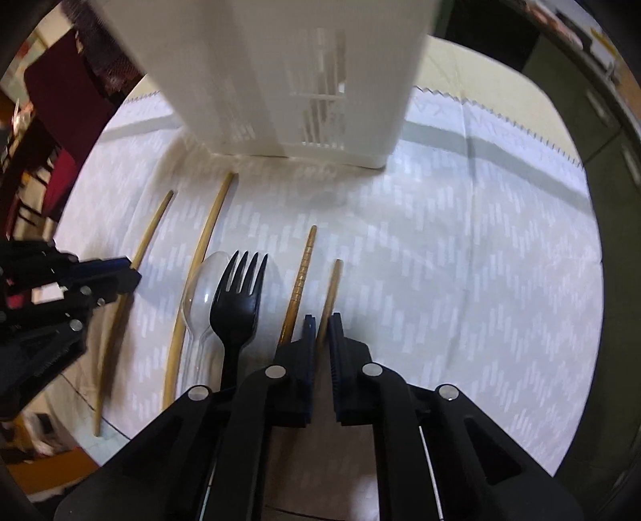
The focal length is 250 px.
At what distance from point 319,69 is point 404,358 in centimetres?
14.4

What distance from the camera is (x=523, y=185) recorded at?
0.451 feet

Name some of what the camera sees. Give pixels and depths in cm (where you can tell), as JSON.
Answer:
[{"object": "clear plastic spoon", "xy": [200, 288]}, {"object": "white slotted utensil holder", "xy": [280, 80], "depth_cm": 8.5}, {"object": "ribbed brown chopstick", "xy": [302, 272], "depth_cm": 13.5}, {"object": "black plastic fork", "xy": [240, 296], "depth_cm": 12.6}]

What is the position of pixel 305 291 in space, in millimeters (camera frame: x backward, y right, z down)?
(-133, -7, 14)

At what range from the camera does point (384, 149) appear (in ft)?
0.405

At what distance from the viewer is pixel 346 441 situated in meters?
0.112

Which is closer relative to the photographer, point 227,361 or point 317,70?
point 317,70

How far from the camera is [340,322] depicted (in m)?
0.116

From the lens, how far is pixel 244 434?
0.050m

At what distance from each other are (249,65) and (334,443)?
0.192 meters

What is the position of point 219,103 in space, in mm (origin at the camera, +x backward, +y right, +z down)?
(-103, -52, -85)

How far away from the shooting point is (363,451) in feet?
0.360

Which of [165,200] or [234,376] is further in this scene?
[165,200]

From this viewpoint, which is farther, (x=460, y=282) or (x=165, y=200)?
(x=165, y=200)

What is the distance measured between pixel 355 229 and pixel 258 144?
8.1cm

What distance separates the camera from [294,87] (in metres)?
0.089

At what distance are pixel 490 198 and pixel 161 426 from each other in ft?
0.679

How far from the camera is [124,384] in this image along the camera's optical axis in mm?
126
